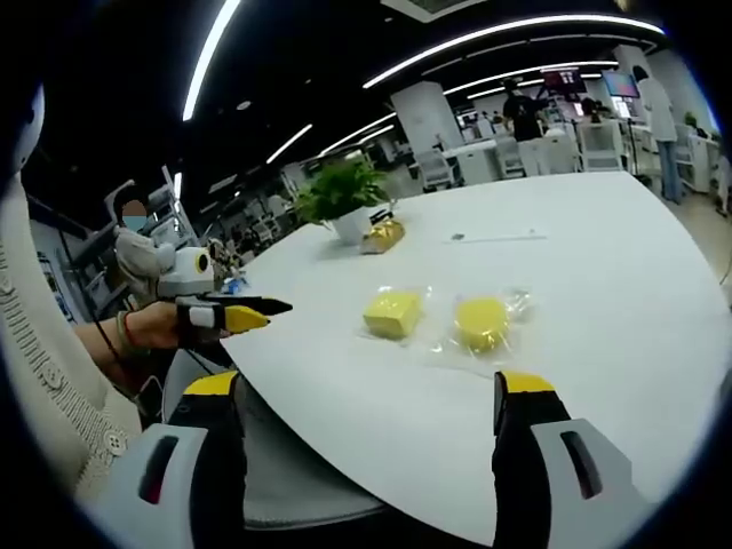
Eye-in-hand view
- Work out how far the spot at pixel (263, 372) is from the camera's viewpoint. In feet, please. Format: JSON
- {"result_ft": 1.5}
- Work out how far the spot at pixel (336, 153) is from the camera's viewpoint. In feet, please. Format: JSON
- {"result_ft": 16.5}
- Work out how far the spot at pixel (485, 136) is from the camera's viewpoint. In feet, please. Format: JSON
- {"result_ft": 14.4}
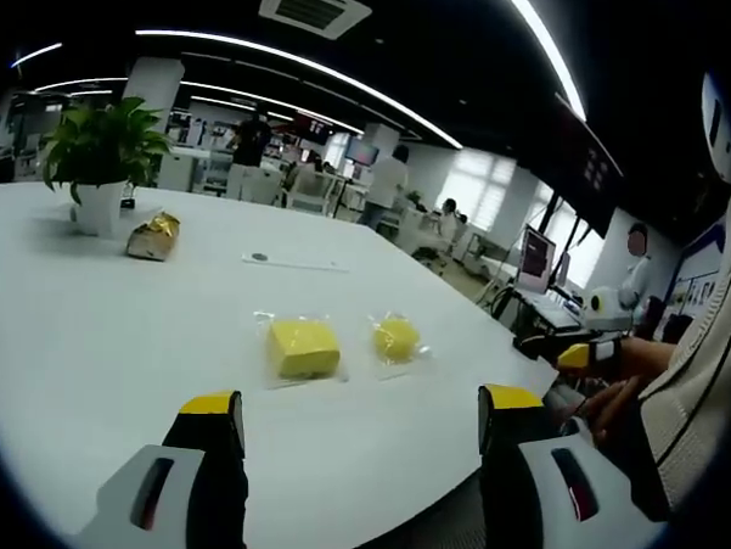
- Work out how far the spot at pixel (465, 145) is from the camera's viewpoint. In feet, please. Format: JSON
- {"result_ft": 17.1}
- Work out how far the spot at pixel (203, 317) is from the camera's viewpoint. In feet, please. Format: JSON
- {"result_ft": 1.1}
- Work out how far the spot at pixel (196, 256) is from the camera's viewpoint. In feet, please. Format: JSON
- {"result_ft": 1.6}
